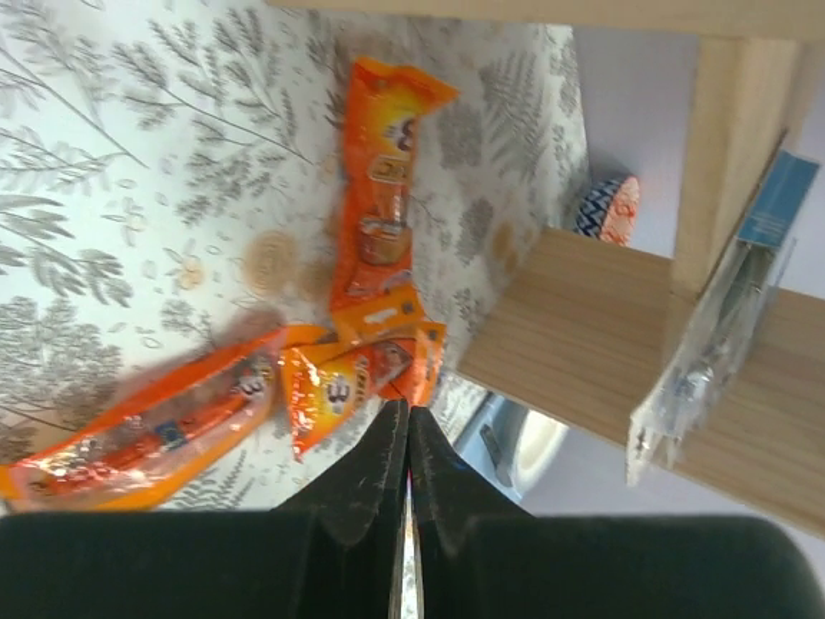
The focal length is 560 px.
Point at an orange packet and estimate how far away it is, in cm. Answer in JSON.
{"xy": [387, 96], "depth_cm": 31.3}
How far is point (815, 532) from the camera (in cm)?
40.9
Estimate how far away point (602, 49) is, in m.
0.530
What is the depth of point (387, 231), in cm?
35.6
